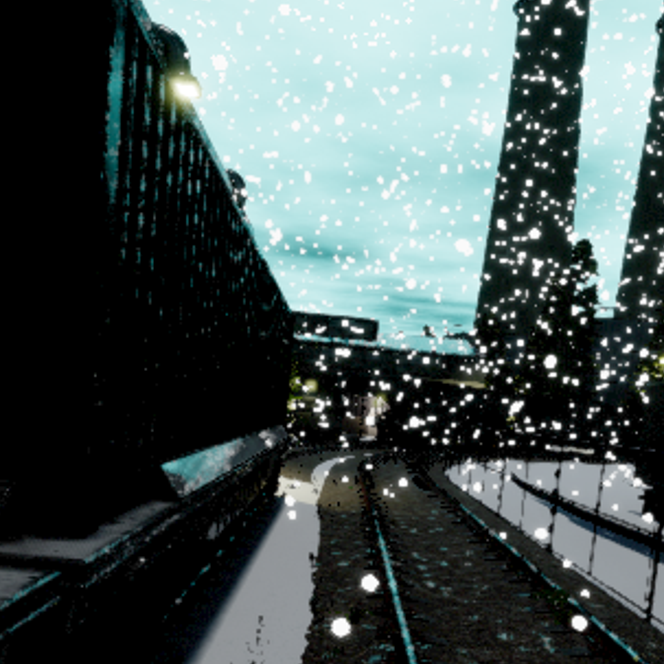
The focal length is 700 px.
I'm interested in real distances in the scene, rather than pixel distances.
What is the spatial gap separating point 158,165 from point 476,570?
7.47 meters

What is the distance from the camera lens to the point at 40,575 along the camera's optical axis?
2.56 m

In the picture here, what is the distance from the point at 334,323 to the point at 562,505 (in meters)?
45.2

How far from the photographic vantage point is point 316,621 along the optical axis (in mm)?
6326

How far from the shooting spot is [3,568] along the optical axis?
103 inches

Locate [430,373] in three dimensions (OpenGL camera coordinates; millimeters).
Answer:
(8641, -3969, -61245)

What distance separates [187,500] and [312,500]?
463 inches

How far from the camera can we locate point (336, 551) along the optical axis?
1043cm

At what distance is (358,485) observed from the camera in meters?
19.2

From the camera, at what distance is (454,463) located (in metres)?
34.9

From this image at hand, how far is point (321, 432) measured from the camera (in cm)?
4246

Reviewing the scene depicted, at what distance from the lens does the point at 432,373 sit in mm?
61269

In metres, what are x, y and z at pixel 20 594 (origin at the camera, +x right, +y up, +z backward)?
(-1.07, -0.90, -2.31)

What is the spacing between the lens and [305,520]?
13.1 meters

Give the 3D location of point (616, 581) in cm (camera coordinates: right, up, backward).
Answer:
(452, -394, -1036)
